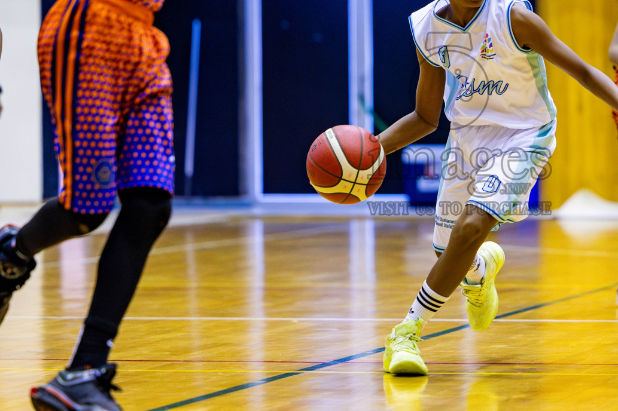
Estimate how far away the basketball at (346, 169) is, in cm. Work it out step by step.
Edge pixels: (306, 166), (386, 166)
Real span ≈ 29.1 cm
Span in the image = 386 − 306 = 80 px
Focal length ≈ 2060 px
Distance = focal length × real span ÷ span in the image = 2060 × 29.1 ÷ 80 = 749.3 cm
